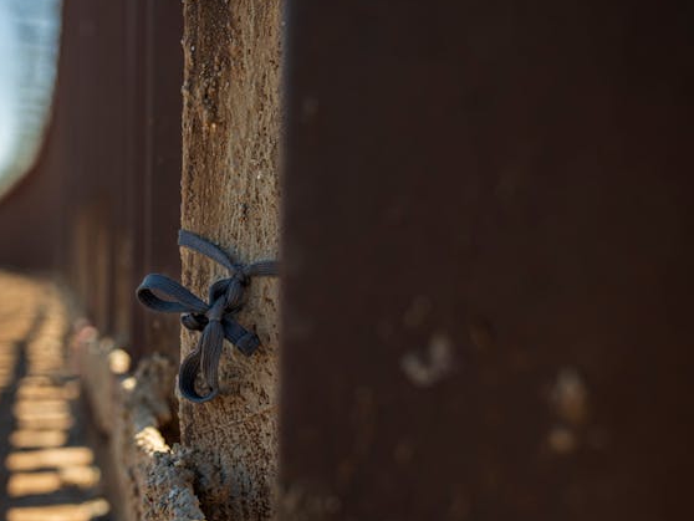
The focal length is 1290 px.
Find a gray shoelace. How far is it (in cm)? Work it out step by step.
Pixel: (207, 313)
Edges: (200, 402), (210, 241)
Size in the image = √((210 − 200)² + (402 − 241)²) = 161 px
Real size ≈ 7.5 cm
Distance from the camera = focal length × real size / size in the image = 1290 × 7.5 / 161 = 60.1 cm
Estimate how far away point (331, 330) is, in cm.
43.7
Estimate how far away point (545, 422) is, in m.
0.400
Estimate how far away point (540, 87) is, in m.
0.398
